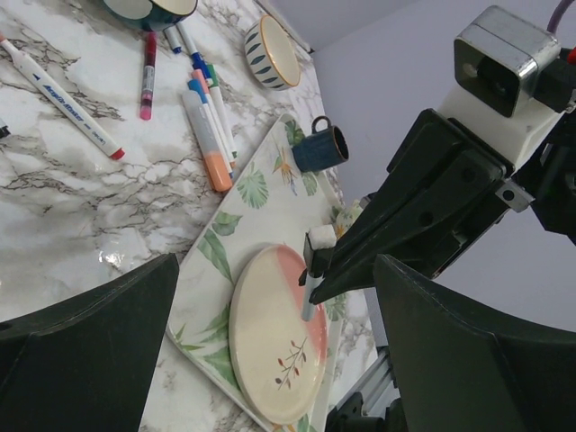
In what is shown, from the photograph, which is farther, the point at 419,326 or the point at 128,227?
the point at 128,227

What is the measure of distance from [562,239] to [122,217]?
724mm

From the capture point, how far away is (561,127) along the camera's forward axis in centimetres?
23.6

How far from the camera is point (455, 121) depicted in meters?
0.209

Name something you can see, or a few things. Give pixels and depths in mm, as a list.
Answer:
- capped pen [209,139]: 398 mm
- striped bowl [271,54]: 510 mm
- dark mug [321,148]: 578 mm

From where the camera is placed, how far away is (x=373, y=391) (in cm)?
68.3

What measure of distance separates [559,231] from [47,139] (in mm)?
377

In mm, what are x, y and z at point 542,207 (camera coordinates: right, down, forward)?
(185, -9, 256)

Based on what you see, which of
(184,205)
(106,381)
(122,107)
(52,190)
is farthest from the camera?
(184,205)

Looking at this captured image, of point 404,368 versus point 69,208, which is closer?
point 404,368

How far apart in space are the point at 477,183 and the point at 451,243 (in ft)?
0.159

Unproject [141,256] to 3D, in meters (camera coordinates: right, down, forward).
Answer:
(-0.128, 0.032, 0.303)

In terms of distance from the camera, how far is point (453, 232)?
0.718 feet

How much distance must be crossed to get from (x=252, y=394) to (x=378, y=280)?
0.267 meters

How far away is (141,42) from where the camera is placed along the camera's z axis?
1.188ft

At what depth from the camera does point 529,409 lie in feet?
0.191

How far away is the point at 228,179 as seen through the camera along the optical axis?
1.335ft

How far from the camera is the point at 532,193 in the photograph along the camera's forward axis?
261mm
